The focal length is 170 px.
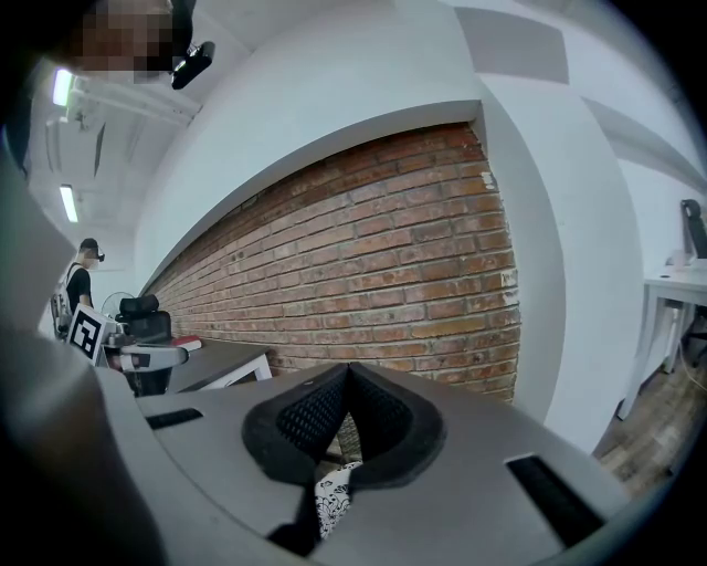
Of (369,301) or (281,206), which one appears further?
(281,206)

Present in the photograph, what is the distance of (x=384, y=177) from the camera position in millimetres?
500

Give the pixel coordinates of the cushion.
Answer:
(331, 496)

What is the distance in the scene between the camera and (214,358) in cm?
58.4

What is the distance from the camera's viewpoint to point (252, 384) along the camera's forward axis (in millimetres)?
62

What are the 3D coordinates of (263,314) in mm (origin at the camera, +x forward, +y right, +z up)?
(717, -405, -147)

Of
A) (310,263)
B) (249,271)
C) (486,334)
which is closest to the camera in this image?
(486,334)

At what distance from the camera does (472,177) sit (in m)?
0.410

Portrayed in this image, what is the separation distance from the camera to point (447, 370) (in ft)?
1.559

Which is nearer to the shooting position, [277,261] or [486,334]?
[486,334]

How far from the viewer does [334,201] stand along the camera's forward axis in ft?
1.854

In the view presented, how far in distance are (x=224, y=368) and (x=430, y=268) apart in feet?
2.580

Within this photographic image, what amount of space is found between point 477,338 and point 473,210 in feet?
1.301

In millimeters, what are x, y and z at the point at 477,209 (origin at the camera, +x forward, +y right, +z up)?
(416, 384, 222)

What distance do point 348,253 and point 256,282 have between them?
46.6 cm

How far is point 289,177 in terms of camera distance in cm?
62.2

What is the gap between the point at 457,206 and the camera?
1.430ft

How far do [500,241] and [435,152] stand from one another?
1.160 ft
